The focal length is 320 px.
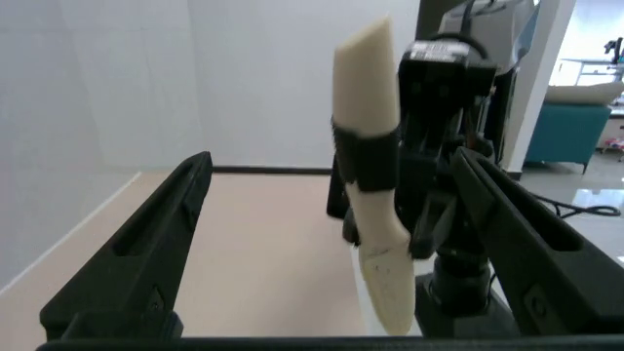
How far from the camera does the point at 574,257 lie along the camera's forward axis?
75 millimetres

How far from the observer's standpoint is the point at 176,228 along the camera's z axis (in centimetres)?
9.5

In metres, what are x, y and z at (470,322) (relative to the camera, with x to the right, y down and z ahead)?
(0.226, 0.201, 0.451)

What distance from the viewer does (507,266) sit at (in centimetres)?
9.4

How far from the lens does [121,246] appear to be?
0.269 feet

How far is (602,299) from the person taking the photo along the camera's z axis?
0.215 ft

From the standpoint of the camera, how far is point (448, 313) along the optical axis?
472 mm

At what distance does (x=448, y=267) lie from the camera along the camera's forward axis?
44.8 cm

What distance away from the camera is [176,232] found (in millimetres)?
95

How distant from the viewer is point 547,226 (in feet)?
0.28

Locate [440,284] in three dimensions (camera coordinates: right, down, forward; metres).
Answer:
(0.190, 0.153, 0.471)

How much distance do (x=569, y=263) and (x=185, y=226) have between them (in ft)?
0.34

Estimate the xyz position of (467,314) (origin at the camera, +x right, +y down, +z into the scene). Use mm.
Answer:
(226, 193, 460)
